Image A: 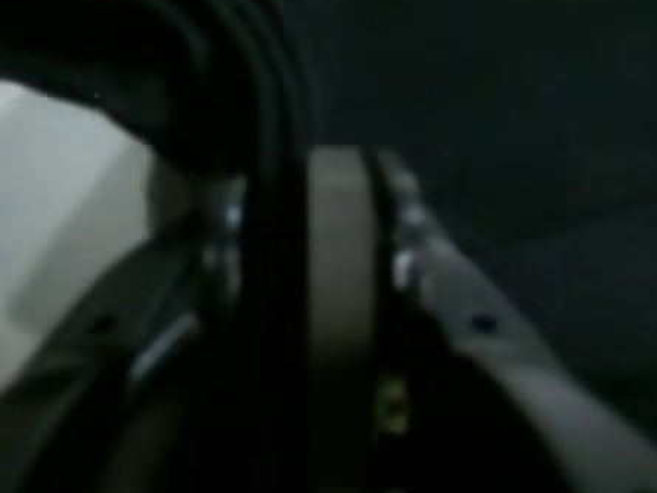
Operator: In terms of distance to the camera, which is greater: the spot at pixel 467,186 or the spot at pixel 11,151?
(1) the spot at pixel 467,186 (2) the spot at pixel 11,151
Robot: (2)
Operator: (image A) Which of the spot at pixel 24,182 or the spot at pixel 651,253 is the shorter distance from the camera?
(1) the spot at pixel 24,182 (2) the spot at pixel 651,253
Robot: (2)
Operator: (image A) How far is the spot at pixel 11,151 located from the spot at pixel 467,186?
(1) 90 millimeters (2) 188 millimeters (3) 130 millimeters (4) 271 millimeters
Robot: (3)
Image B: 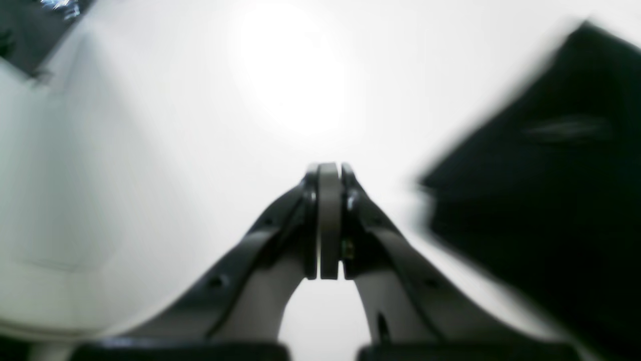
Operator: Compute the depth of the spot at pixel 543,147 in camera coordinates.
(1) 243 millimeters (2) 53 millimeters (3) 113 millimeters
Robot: (1)
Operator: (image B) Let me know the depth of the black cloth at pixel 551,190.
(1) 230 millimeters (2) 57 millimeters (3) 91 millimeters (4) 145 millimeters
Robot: (1)
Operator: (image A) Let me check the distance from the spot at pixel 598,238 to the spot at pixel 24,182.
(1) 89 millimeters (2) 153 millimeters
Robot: (2)
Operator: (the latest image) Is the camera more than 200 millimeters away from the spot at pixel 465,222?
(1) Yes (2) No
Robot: (1)
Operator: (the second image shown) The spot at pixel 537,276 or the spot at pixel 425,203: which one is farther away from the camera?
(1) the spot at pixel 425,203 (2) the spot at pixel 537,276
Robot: (1)
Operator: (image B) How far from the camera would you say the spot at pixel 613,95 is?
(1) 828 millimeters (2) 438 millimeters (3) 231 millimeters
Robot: (3)
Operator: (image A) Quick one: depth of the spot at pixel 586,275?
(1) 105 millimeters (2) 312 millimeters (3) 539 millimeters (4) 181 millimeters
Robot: (4)
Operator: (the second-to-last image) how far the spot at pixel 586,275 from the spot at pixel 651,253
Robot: 15 millimeters
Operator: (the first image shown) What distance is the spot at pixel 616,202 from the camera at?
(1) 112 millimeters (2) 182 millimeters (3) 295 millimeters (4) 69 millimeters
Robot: (2)
